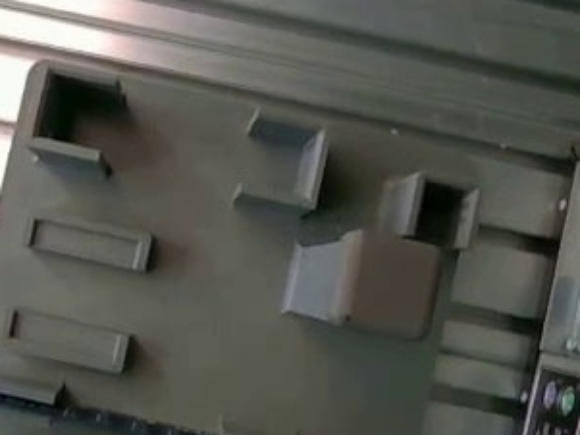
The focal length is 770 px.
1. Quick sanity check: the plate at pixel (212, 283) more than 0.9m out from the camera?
Nope.
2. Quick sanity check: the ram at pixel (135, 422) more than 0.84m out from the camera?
Nope.
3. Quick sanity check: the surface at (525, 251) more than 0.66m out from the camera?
Nope.
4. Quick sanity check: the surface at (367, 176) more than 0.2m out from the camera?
Yep.
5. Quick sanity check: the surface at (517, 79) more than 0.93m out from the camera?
Nope.
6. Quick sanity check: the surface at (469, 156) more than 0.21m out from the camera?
Yep.
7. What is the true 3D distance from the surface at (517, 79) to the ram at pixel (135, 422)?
0.246m.
